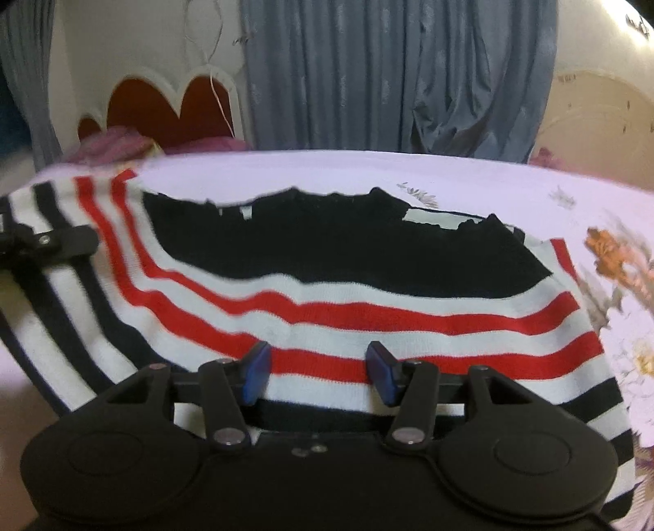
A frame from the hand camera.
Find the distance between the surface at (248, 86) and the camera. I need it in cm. 128.0 centimeters.
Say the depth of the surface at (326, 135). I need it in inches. 54.4 inches.
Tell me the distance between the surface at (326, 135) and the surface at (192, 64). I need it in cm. 88.5 centimeters.
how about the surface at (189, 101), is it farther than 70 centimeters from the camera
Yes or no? Yes.
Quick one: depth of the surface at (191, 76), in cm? 129.2 centimeters.
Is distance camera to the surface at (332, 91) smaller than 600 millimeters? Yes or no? No.
